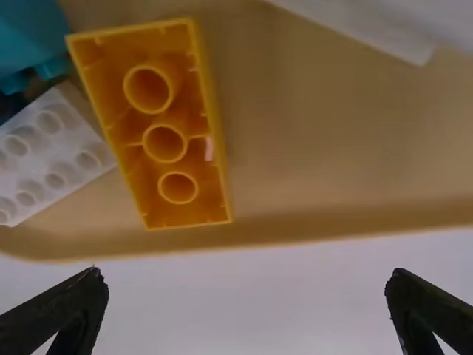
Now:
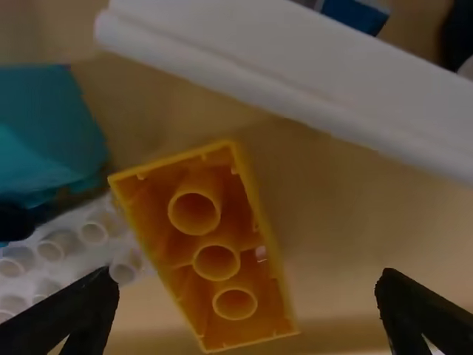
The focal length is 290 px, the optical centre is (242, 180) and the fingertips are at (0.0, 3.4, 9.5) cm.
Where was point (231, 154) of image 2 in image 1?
[188, 33]
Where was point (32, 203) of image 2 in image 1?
[8, 89]
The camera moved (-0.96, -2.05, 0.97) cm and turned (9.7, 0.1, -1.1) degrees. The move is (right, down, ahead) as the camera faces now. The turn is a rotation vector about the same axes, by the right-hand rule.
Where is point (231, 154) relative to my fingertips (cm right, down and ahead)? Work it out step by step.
Match in image 1: (188, 33)
Lens distortion: small
With the camera's turn undone = (188, 33) rotated by (-9.7, -0.1, 1.1) degrees = (193, 89)
Shift in y = 89 - 154 = -65 px
Pixels from centre = 89 - 180 = -91 px
Depth = (focal length * move down - pixels from centre * move ahead) / shift = (290 * (-2.05) - (-91) * 0.97) / (-65) = (-594.5 - (-88.27)) / (-65) = -506.23 / (-65) = 7.8 cm
Right of the camera = (x - centre x) * depth / focal length = (231 - 242) * 7.8 / 290 = -0.3 cm
Down from the camera = (y - centre y) * depth / focal length = (154 - 180) * 7.8 / 290 = -0.7 cm
From the fingertips = (right, down, depth) - fingertips = (-0.3, -0.7, 7.8) - (0.0, 3.4, 9.5) = (-0.3, -4.1, -1.7) cm
Is that point where the fingertips would close? no
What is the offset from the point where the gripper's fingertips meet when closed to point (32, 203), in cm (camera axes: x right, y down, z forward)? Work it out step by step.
Match in image 1: (8, 89)
Lens distortion: small
With the camera's turn undone = (8, 89) rotated by (-9.7, -0.1, 1.1) degrees = (17, 136)
Shift in y = 136 - 203 = -67 px
Pixels from centre = 136 - 180 = -44 px
Depth = (focal length * move down - pixels from centre * move ahead) / shift = (290 * (-2.05) - (-44) * 0.97) / (-67) = (-594.5 - (-42.68)) / (-67) = -551.82 / (-67) = 8.2 cm
Right of the camera: about -6.1 cm
Down from the camera: about 0.7 cm
From the fingertips = (right, down, depth) - fingertips = (-6.1, 0.7, 8.2) - (0.0, 3.4, 9.5) = (-6.1, -2.7, -1.3) cm
Is that point where the fingertips would close? no
